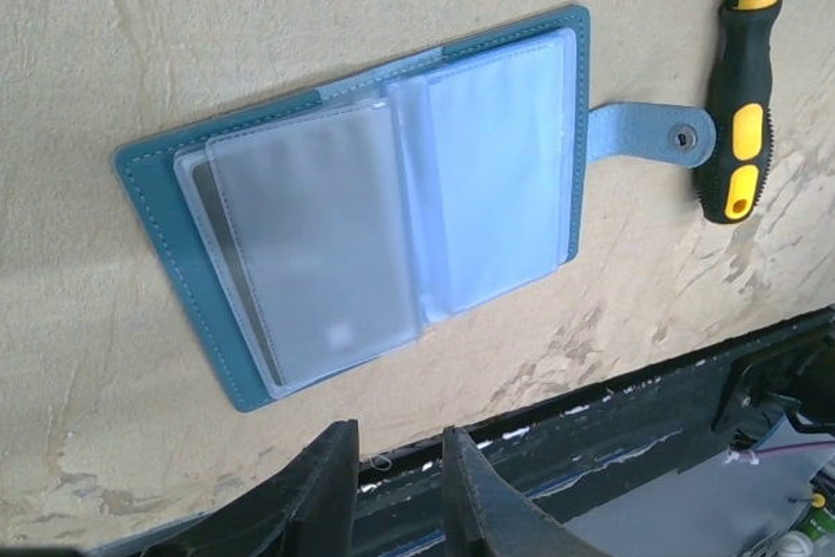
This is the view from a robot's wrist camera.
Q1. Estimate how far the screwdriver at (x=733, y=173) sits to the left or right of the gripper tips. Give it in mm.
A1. From here, 143 millimeters to the right.

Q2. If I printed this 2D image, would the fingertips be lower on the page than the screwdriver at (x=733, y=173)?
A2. Yes.

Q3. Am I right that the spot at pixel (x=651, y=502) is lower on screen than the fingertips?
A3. Yes.

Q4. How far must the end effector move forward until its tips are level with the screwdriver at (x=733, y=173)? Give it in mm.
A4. Approximately 147 millimeters.

